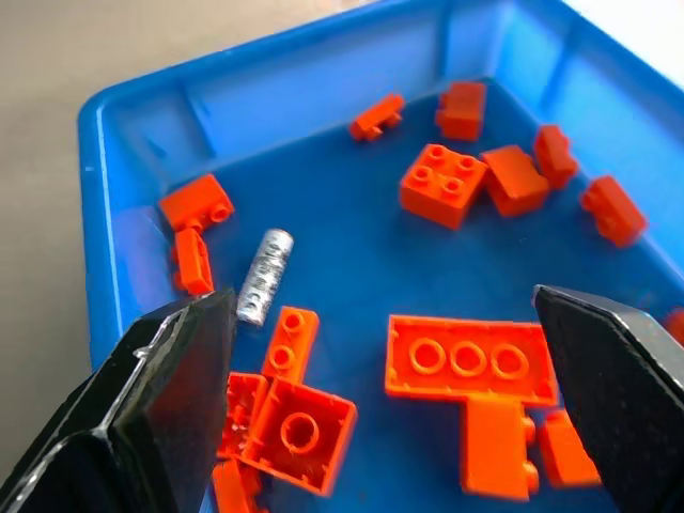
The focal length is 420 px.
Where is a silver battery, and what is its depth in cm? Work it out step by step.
Pixel: (262, 282)
Endpoints: (249, 270), (279, 282)
Span in pixels = sqrt((279 - 249)^2 + (282 - 270)^2) = 32 px
Real span ≈ 1.4 cm
Distance = focal length * real span / span in pixels = 420 * 1.4 / 32 = 18.4 cm
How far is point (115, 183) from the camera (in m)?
0.177
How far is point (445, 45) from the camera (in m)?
0.222
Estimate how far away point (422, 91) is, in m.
0.238
